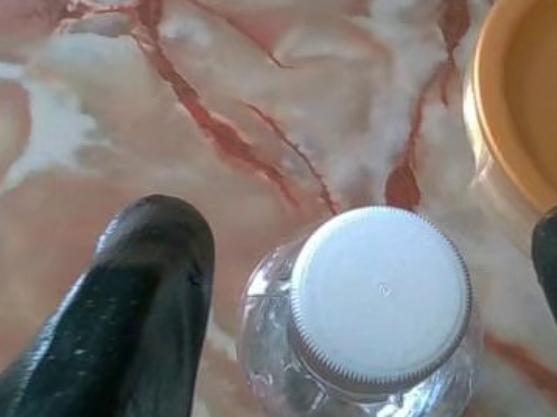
Give your best guess for how wide the white screw lid is. Answer in cm. Answer in JSON.
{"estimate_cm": 2.8}
What's the depth of the white screw lid in this frame? Answer in cm. Answer in JSON.
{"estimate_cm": 10.2}
